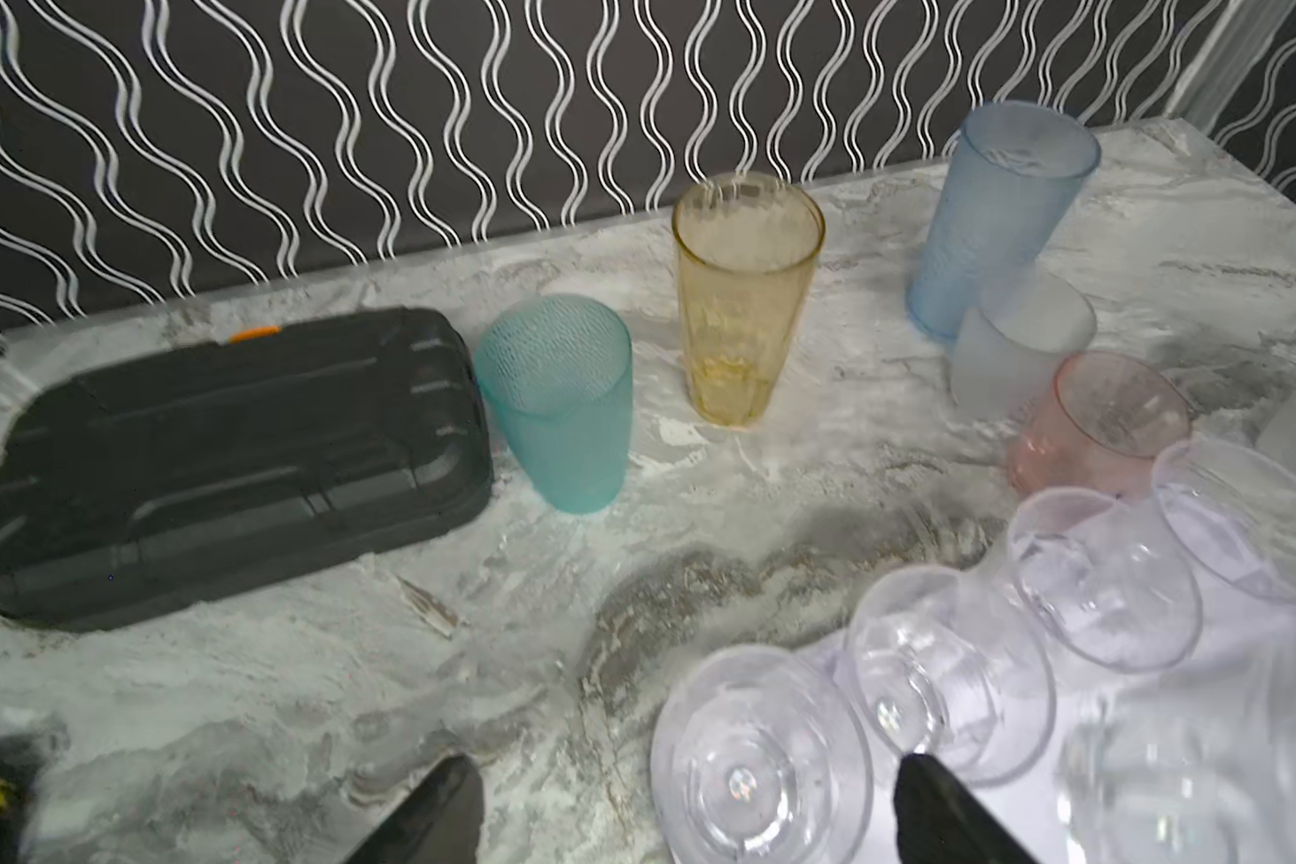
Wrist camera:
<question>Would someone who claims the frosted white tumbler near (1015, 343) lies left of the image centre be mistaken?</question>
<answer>yes</answer>
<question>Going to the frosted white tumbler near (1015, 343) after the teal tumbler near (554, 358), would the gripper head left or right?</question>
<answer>right</answer>
